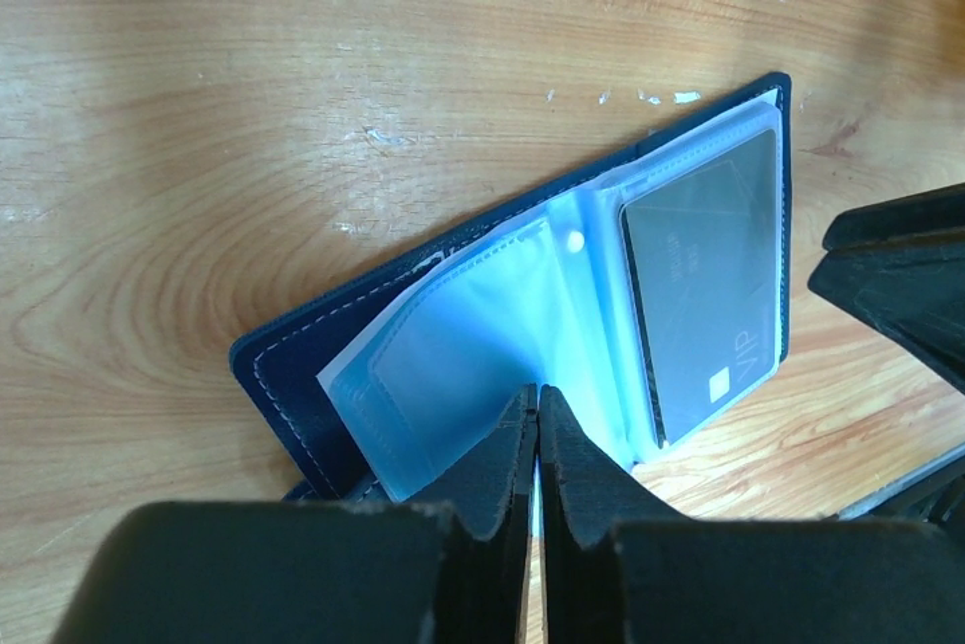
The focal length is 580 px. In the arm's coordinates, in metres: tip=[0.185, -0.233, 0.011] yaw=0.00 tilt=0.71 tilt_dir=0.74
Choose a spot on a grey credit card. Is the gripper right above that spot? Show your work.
Grey credit card: at (702, 224)
Where the gripper would land: (520, 382)
Error right in the image ≈ 0.049 m
Error up in the image ≈ 0.039 m
Image right, in the arm's axes = (cos(yaw), sin(yaw)) = (cos(0.00), sin(0.00)) = (1.000, 0.000)
Image up, in the arm's axes = (-sin(yaw), cos(yaw)) = (0.000, 1.000)
Move = error right × image right + error up × image up = 0.049 × (1.000, 0.000) + 0.039 × (0.000, 1.000) = (0.049, 0.039) m
Target = tip + move = (0.185, -0.233) + (0.049, 0.039) = (0.234, -0.194) m
Distance to move = √(0.049² + 0.039²) = 0.063 m
Lined up (within 0.02 m)? 0.063 ≥ 0.02, so no
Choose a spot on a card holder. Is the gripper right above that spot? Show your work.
Card holder: at (283, 352)
Where the gripper would land: (520, 382)
Error right in the image ≈ -0.056 m
Error up in the image ≈ 0.026 m
Image right, in the arm's axes = (cos(yaw), sin(yaw)) = (cos(0.00), sin(0.00)) = (1.000, 0.000)
Image up, in the arm's axes = (-sin(yaw), cos(yaw)) = (0.000, 1.000)
Move = error right × image right + error up × image up = -0.056 × (1.000, 0.000) + 0.026 × (0.000, 1.000) = (-0.056, 0.026) m
Target = tip + move = (0.185, -0.233) + (-0.056, 0.026) = (0.129, -0.207) m
Distance to move = √((-0.056)² + 0.026²) = 0.062 m
Lined up (within 0.02 m)? 0.062 ≥ 0.02, so no
